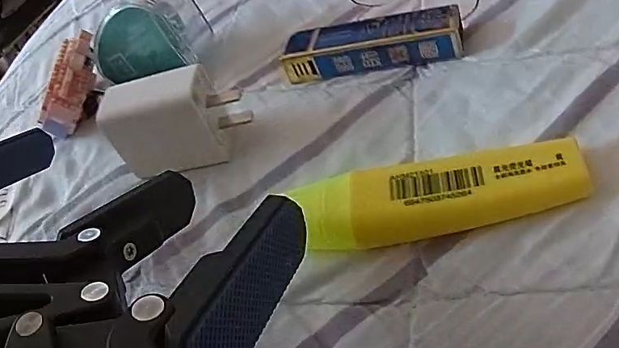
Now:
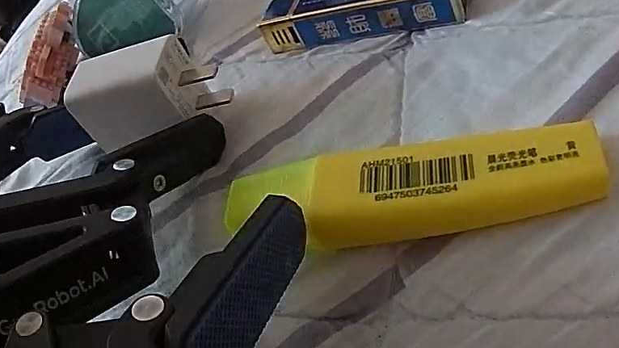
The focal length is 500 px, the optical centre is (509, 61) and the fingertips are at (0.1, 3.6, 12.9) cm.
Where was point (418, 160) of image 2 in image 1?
[437, 172]
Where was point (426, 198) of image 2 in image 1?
[445, 202]
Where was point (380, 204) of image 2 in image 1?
[408, 208]
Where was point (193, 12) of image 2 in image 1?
[208, 46]
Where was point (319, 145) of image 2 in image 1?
[345, 162]
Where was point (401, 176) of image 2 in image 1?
[424, 185]
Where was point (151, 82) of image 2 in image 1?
[185, 104]
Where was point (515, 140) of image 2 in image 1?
[514, 154]
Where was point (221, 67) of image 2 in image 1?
[244, 94]
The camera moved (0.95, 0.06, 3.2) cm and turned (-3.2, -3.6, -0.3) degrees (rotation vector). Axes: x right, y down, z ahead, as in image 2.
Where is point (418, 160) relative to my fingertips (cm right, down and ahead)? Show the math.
In image 1: (437, 172)
Lens distortion: small
Without the rotation = (437, 172) rotated by (3.2, 3.6, 0.3) degrees = (469, 142)
Disparity in x = 469 - 418 = 51 px
Pixels from centre = 469 - 509 = -40 px
Depth = (focal length * move right - pixels from centre * move ahead) / disparity = (500 * 0.95 - (-40) * 3.2) / 51 = (475 - (-128)) / 51 = 603 / 51 = 11.8 cm
Right of the camera = (x - centre x) * depth / focal length = (418 - 509) * 11.8 / 500 = -2.1 cm
Down from the camera = (y - centre y) * depth / focal length = (160 - 61) * 11.8 / 500 = 2.3 cm
From the fingertips = (right, down, depth) - fingertips = (-2.1, 2.3, 11.8) - (0.1, 3.6, 12.9) = (-2.2, -1.3, -1.1) cm
If I closed now, would that point be between the fingertips? maybe
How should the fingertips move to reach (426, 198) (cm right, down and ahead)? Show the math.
In image 1: (445, 202)
Lens distortion: small
Without the rotation = (445, 202) rotated by (3.2, 3.6, 0.3) degrees = (477, 171)
Disparity in x = 477 - 426 = 51 px
Pixels from centre = 477 - 509 = -32 px
Depth = (focal length * move right - pixels from centre * move ahead) / disparity = (500 * 0.95 - (-32) * 3.2) / 51 = (475 - (-102.4)) / 51 = 577.4 / 51 = 11.3 cm
Right of the camera ≈ -2.0 cm
Down from the camera ≈ 3.2 cm
From the fingertips = (right, down, depth) - fingertips = (-2.0, 3.2, 11.3) - (0.1, 3.6, 12.9) = (-2.1, -0.4, -1.6) cm
If I closed now, would that point be between the fingertips? maybe
